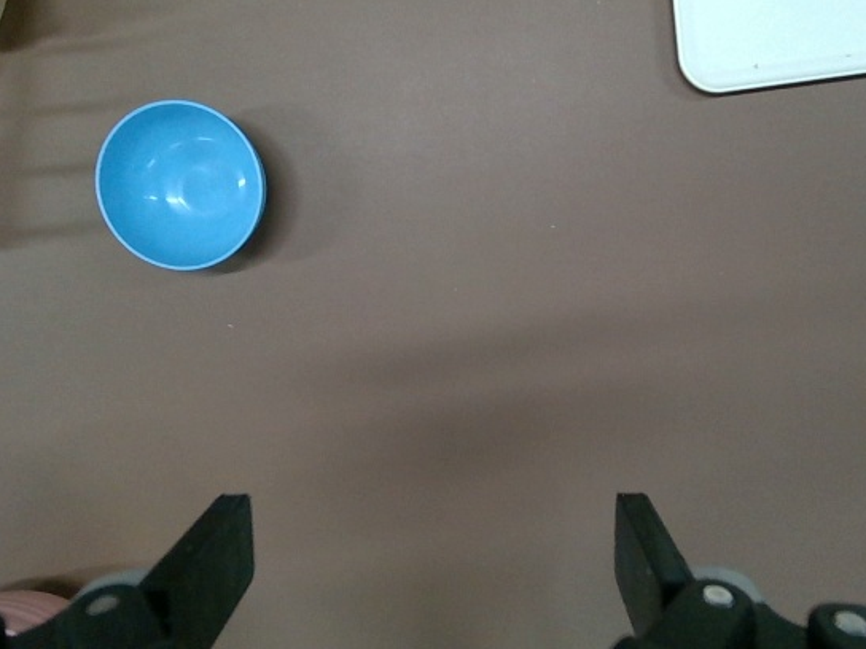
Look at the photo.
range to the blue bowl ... 52 centimetres
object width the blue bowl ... 13 centimetres
